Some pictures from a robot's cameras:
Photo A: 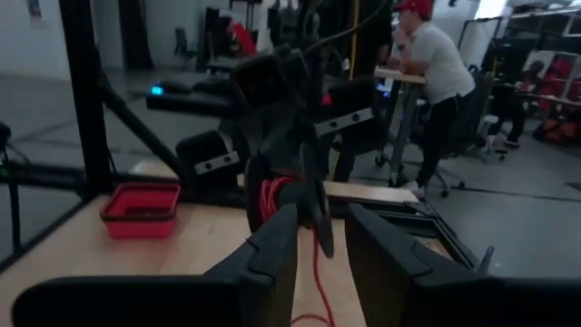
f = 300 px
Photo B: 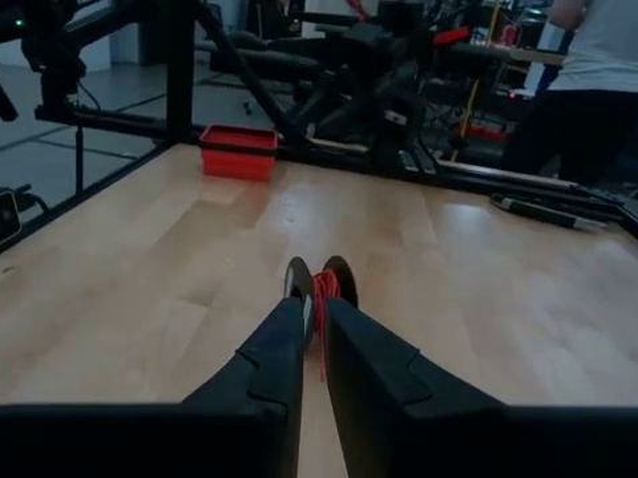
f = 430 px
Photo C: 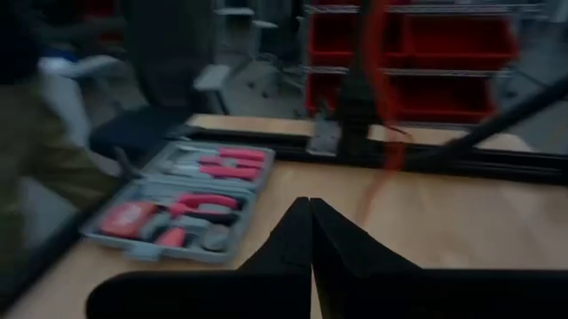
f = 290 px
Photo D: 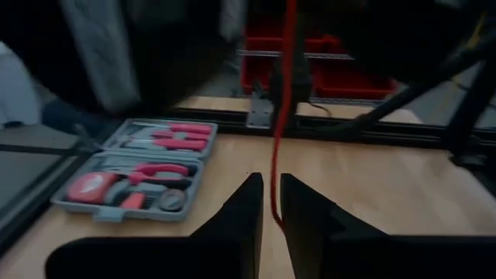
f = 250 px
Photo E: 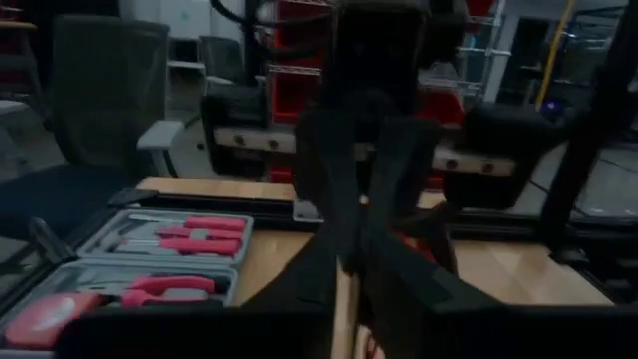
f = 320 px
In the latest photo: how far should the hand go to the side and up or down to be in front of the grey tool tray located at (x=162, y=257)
214 millimeters left and 173 millimeters down should do it.
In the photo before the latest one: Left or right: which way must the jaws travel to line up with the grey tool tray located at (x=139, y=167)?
left
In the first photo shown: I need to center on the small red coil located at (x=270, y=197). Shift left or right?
Left for the small red coil located at (x=270, y=197).
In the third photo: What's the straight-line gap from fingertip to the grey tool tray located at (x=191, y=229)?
Close to 312 millimeters.
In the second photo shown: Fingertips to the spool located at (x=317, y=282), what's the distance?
The gap is 195 millimeters.
